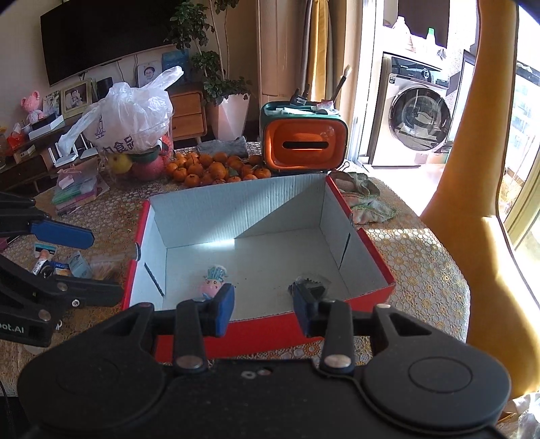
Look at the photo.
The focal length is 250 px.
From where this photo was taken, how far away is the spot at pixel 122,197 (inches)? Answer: 21.2 in
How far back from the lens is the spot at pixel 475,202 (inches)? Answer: 17.1 in
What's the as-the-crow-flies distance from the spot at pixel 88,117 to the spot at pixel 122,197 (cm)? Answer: 21.7 cm
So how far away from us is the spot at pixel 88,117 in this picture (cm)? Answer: 41.7 cm
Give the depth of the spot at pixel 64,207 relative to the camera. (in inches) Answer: 19.4 in
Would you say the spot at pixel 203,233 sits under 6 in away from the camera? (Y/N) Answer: N
